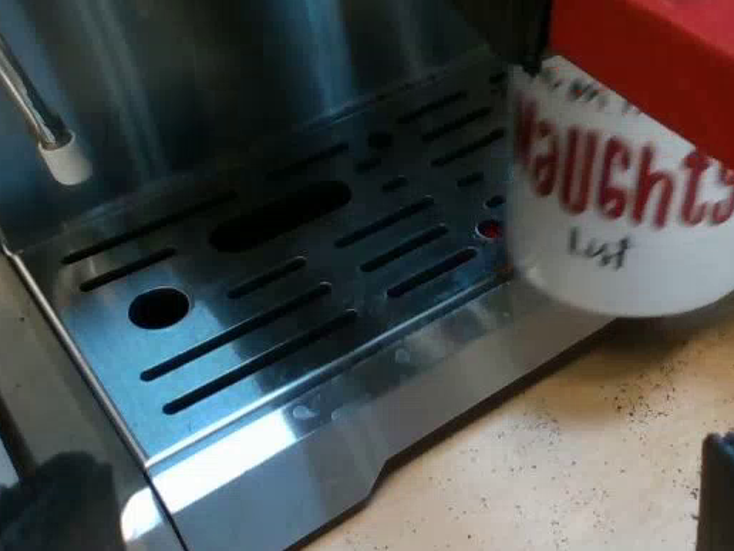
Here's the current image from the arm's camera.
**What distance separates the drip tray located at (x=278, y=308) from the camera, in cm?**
approximately 27.3 cm

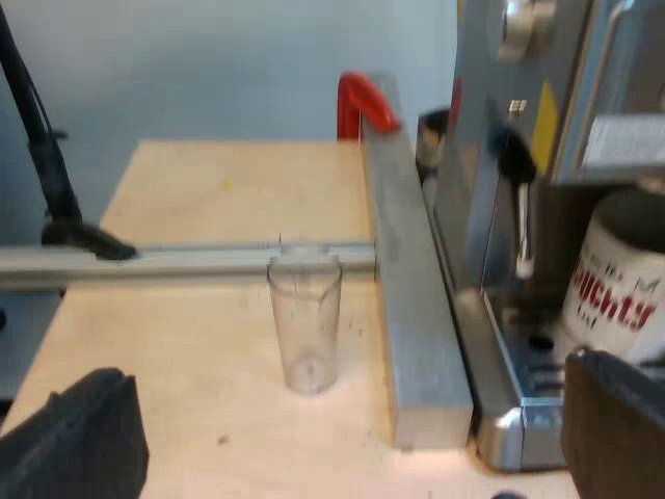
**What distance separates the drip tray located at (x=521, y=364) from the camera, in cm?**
approximately 43.1 cm

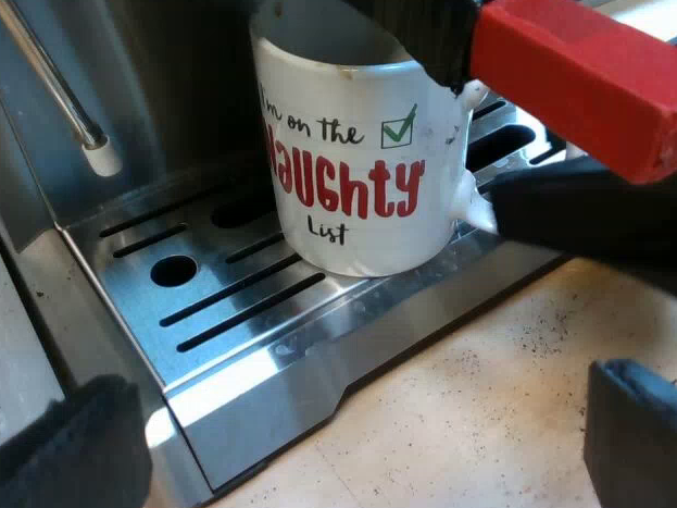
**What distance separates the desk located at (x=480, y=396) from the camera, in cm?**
approximately 28.9 cm

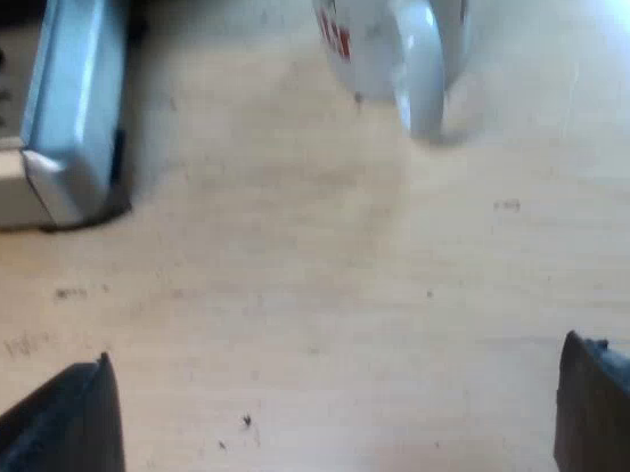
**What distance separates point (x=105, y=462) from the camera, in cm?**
approximately 9.4 cm

